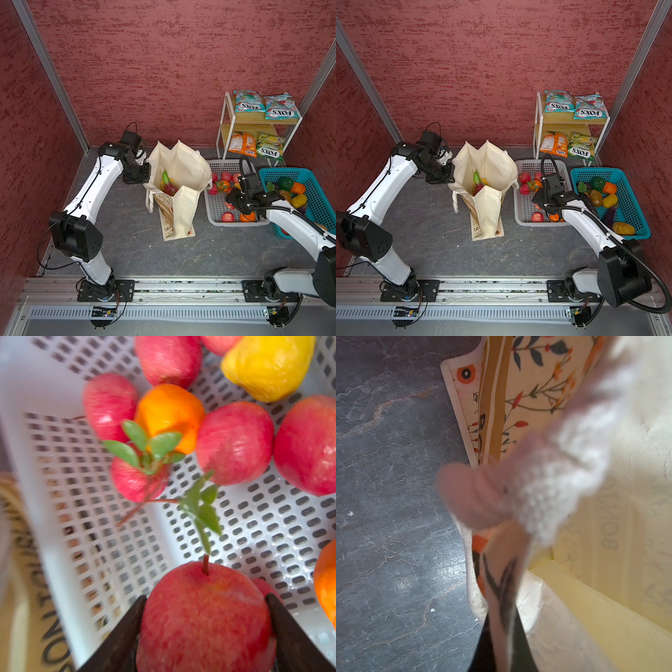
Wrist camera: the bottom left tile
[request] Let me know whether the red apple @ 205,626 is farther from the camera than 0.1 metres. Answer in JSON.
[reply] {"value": false}
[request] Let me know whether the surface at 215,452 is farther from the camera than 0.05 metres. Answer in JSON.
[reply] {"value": true}
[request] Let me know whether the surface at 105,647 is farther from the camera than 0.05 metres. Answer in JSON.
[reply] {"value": true}
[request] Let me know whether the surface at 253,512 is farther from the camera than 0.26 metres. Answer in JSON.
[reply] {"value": false}
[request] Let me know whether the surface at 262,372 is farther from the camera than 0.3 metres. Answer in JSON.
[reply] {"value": false}
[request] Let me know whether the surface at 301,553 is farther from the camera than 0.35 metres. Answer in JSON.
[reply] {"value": false}
